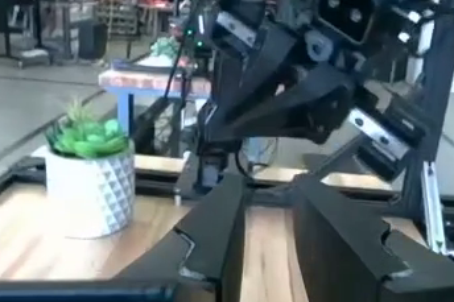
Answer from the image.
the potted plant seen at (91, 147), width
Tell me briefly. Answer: Something like 0.124 m.
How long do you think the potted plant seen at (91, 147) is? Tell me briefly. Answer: close to 0.193 m
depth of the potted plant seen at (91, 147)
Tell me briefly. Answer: It's roughly 0.604 m from the lens.
